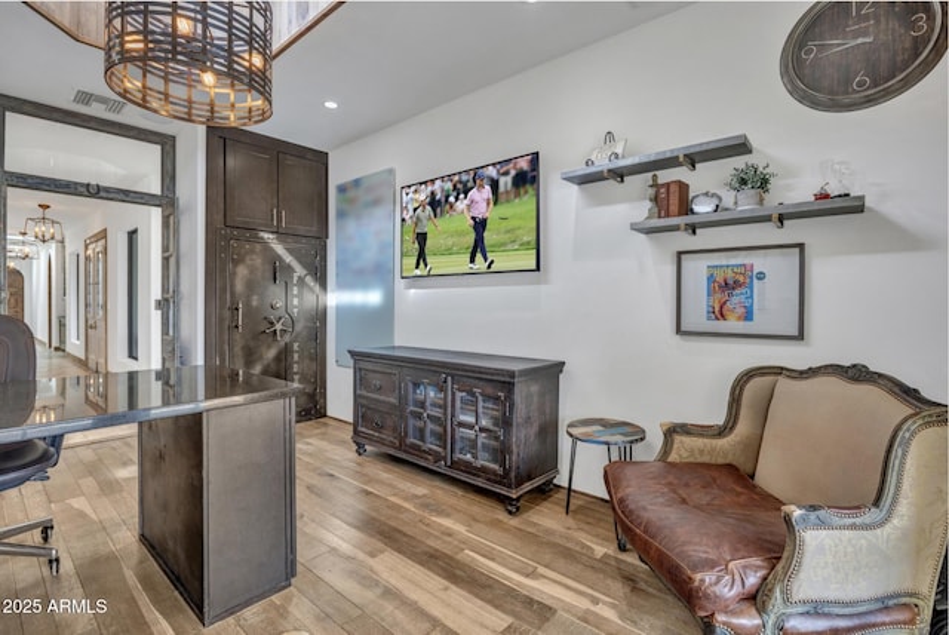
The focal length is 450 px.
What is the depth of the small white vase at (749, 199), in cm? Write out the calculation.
Endpoints: (735, 200), (764, 197)
Physical span: about 14.5 cm
Span in pixels = sqrt((764 - 735)^2 + (200 - 197)^2) = 29 px
Distance = focal length * physical span / span in pixels = 450 * 14.5 / 29 = 225.0 cm
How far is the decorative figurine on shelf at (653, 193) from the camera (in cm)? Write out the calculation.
Endpoints: (652, 173), (652, 218)
Physical span: about 25.3 cm
Span in pixels = 218 - 173 = 45 px
Distance = focal length * physical span / span in pixels = 450 * 25.3 / 45 = 253.0 cm
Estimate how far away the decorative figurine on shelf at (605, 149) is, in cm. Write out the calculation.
Endpoints: (613, 131), (587, 167)
Physical span: about 26.3 cm
Span in pixels = sqrt((613 - 587)^2 + (167 - 131)^2) = 44 px
Distance = focal length * physical span / span in pixels = 450 * 26.3 / 44 = 269.0 cm
